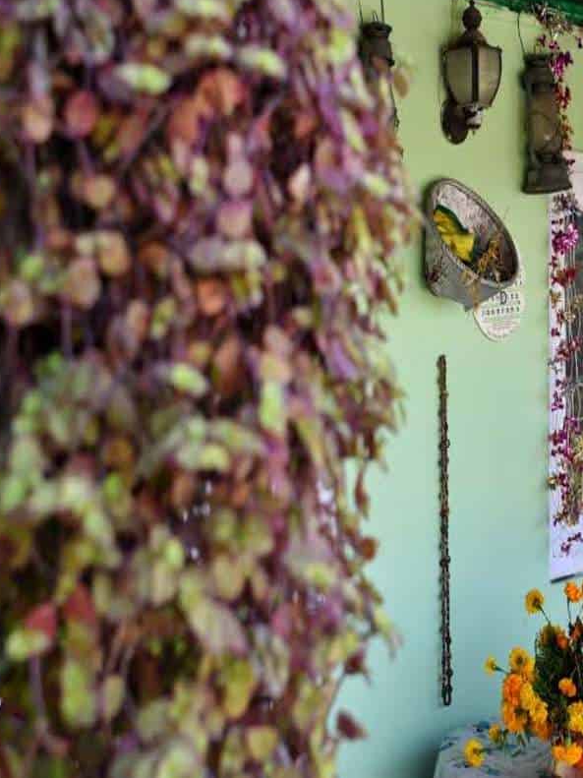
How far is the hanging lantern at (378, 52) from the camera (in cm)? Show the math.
Endpoints: (373, 20), (378, 77)
Physical size ≈ 14.6 cm
Size in the image = √((378 - 373)² + (77 - 20)²) = 57 px
Focal length ≈ 1410 px
Depth = focal length · physical size / size in the image = 1410 · 14.6 / 57 = 361.2 cm
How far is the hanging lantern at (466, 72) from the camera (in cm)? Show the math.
Endpoints: (470, 0), (470, 133)
Physical size ≈ 36.6 cm
Size in the image = 133 - 0 = 133 px
Depth = focal length · physical size / size in the image = 1410 · 36.6 / 133 = 388.0 cm
